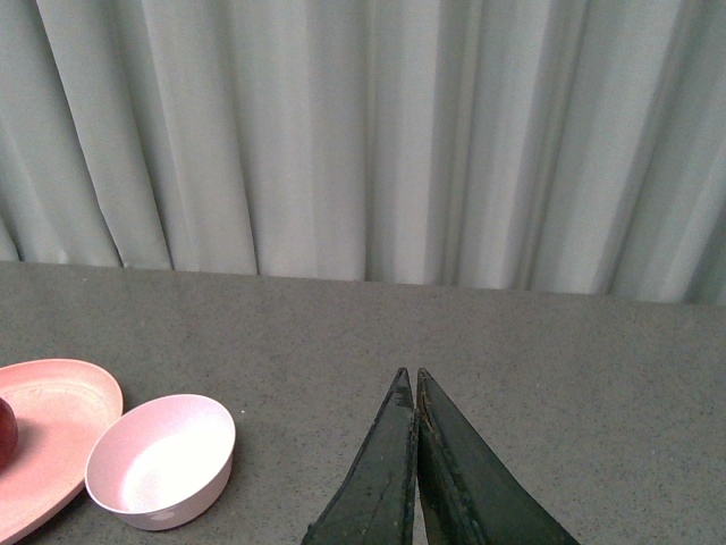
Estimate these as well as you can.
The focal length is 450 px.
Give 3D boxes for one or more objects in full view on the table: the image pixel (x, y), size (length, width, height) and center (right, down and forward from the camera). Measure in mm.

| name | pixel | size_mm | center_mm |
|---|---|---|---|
| pink bowl | [166, 461] | [119, 118, 47] | [-173, 169, 393] |

